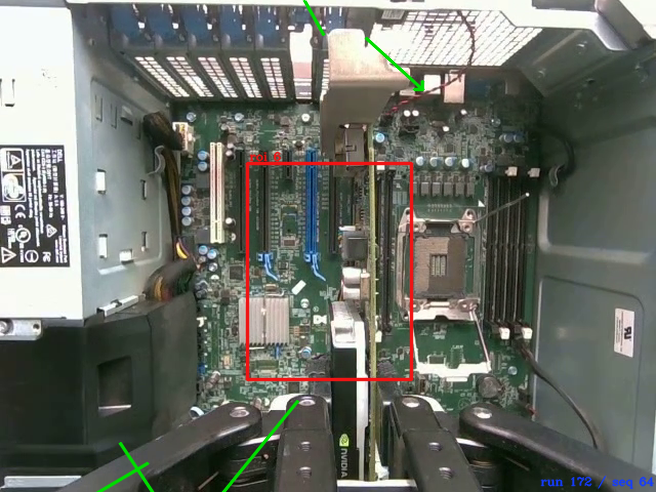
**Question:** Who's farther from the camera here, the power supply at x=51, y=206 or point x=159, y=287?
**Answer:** point x=159, y=287

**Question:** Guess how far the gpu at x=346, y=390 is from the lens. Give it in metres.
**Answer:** 0.125 m

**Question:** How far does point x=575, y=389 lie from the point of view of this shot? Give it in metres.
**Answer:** 0.316 m

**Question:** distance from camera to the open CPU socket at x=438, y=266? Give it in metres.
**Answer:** 0.366 m

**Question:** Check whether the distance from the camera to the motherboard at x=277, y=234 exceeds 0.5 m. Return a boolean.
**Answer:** false

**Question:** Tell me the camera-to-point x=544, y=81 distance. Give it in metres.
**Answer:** 0.298 m

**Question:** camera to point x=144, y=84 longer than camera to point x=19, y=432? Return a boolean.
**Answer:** true

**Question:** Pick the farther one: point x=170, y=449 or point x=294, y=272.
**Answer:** point x=294, y=272

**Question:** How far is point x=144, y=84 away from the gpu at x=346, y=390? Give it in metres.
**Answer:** 0.274 m

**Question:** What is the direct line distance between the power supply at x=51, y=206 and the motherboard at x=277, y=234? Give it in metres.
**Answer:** 0.180 m

